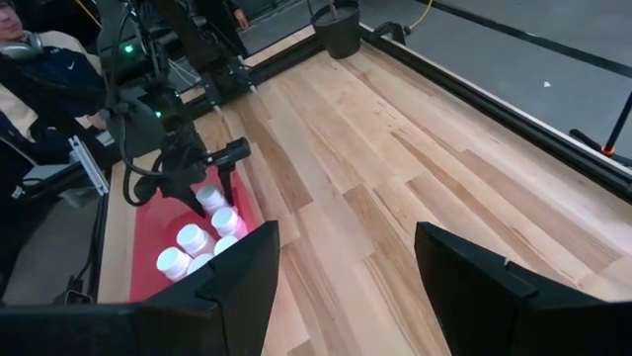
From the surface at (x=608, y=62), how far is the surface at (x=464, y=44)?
0.78 meters

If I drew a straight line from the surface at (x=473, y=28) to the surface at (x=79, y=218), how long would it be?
3.02 meters

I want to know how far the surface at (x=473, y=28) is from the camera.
2.20 meters

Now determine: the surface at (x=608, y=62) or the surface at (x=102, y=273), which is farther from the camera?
The surface at (x=608, y=62)

